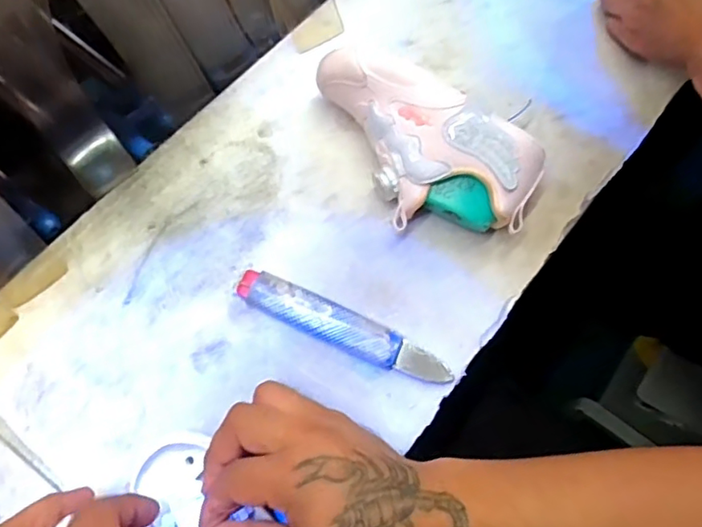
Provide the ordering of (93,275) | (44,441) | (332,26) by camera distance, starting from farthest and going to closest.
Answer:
(332,26) → (93,275) → (44,441)

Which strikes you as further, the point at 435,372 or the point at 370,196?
the point at 370,196

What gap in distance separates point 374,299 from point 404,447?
107 mm

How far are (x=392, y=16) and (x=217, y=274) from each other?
10.89 inches

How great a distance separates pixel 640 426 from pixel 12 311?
102.2cm

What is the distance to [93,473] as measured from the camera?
1.255 feet

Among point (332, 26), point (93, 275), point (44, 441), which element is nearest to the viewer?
point (44, 441)

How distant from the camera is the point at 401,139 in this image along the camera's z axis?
0.427m

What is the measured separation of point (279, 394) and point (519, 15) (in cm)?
39.3

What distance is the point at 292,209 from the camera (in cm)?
45.9

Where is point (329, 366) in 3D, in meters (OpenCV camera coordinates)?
(-0.015, 0.073, 0.418)

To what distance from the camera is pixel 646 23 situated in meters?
0.471

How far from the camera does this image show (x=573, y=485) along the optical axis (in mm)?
316

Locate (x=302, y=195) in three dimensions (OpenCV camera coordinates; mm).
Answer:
(-38, -53, 462)

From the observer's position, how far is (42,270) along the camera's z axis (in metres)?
0.434

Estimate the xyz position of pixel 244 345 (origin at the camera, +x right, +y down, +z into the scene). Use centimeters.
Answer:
(-7.6, 5.8, 42.1)

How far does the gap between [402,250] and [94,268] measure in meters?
0.229

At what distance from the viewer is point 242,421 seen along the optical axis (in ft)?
1.148

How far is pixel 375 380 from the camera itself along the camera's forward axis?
1.359 feet

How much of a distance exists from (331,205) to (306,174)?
0.034 m

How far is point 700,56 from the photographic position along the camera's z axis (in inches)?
17.16

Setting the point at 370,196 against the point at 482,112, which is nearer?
the point at 482,112

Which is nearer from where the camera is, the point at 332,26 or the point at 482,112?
the point at 482,112
